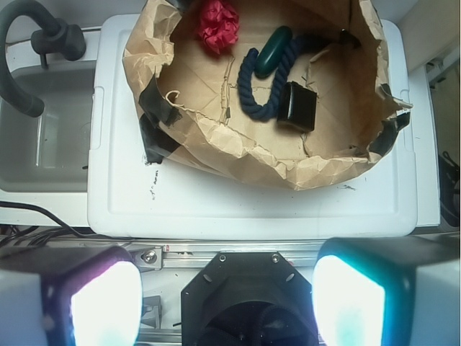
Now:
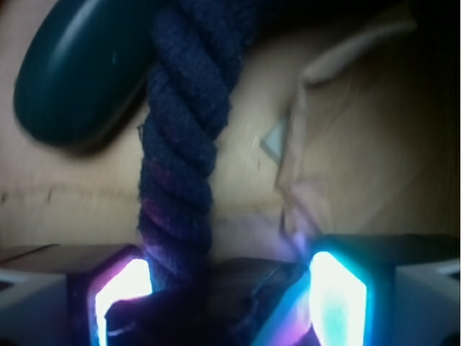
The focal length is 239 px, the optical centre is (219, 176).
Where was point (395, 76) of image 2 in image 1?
[332, 59]
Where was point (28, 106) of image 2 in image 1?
[261, 66]
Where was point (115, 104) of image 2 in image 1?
[274, 66]
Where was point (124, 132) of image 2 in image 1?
[272, 74]
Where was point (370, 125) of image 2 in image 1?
[326, 70]
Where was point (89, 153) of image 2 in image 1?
[264, 78]
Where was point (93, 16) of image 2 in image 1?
[274, 51]
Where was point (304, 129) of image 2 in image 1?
[310, 72]
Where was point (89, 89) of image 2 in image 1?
[272, 63]
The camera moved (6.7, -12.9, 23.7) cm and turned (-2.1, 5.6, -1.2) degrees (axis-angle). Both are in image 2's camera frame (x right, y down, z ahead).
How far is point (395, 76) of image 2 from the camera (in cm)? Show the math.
Match in image 1: (332, 59)
Lens distortion: too large to triangulate
Depth ≈ 6.6 cm
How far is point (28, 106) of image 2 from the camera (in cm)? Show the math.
Match in image 1: (261, 66)
Lens distortion: too large to triangulate
Depth ≈ 4.8 cm
